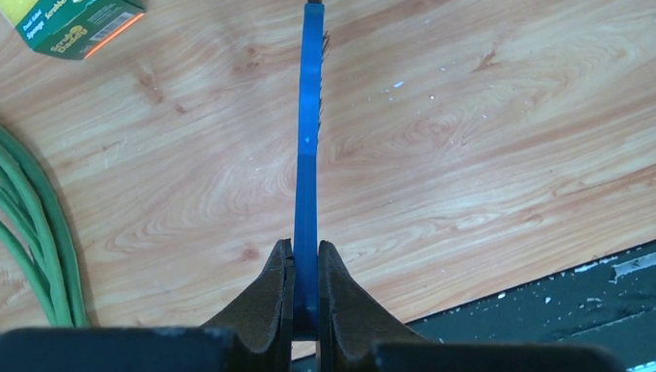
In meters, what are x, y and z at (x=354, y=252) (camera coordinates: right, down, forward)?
(0.023, 0.061, 0.382)

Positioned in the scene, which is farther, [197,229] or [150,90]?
[197,229]

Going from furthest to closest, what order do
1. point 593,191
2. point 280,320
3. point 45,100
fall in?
point 593,191, point 45,100, point 280,320

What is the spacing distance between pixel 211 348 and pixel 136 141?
0.365 meters

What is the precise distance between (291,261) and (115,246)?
31.9cm

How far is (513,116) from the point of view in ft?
1.193

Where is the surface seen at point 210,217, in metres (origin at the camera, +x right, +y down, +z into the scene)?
(-0.106, 0.028, 0.372)

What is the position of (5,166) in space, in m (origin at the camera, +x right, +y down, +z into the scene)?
(-0.260, -0.016, 0.322)

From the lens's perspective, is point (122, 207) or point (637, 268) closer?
point (122, 207)

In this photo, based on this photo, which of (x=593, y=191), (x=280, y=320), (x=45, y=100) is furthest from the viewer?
(x=593, y=191)

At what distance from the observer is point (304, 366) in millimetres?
104

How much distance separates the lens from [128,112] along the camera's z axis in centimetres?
35.2

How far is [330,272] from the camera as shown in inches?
4.32

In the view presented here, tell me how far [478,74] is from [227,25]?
0.212m

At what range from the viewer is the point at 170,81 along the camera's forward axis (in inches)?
13.74

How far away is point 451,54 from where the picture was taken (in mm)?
352

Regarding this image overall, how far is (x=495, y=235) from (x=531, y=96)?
0.408 feet

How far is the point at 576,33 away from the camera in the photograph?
35.2 centimetres

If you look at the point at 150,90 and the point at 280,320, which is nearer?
the point at 280,320

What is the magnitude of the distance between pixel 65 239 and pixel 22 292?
85mm

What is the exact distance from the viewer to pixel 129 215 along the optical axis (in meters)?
0.369

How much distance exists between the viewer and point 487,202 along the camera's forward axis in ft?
1.237

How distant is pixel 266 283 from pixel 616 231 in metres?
0.399
